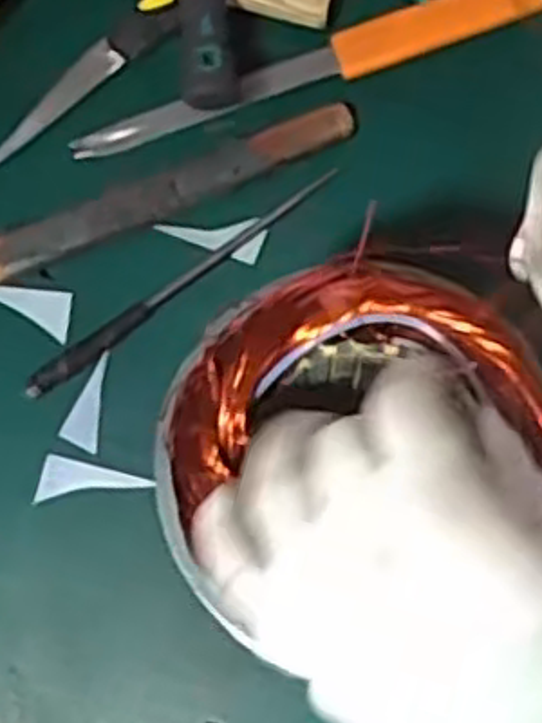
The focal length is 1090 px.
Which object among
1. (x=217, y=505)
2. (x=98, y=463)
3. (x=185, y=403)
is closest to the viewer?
(x=217, y=505)

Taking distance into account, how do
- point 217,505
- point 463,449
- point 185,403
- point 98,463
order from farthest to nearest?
point 98,463
point 185,403
point 217,505
point 463,449

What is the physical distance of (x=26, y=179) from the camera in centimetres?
61.0

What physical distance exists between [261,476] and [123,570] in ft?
0.849

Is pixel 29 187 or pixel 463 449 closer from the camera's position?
pixel 463 449

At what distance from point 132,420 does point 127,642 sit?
11.7 cm

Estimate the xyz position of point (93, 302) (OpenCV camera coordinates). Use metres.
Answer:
(-0.097, -0.032, 0.605)

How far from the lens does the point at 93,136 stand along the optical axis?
2.015 feet

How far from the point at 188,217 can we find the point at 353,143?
0.099m

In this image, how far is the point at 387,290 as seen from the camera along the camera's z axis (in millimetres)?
395

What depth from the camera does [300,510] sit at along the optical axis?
1.075 ft

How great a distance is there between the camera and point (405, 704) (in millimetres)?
300

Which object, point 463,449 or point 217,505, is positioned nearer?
point 463,449

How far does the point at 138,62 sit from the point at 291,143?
10.0 cm

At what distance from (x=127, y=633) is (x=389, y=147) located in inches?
11.77

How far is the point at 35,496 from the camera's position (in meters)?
0.585

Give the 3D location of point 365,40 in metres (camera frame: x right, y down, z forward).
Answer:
(0.053, -0.178, 0.609)

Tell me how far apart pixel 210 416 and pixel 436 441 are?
0.100m

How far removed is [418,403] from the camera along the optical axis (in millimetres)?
323

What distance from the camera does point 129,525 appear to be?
58.6 centimetres

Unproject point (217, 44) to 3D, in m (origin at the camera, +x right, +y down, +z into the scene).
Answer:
(-0.027, -0.162, 0.565)

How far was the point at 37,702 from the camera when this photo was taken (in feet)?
1.876

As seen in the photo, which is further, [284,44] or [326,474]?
[284,44]
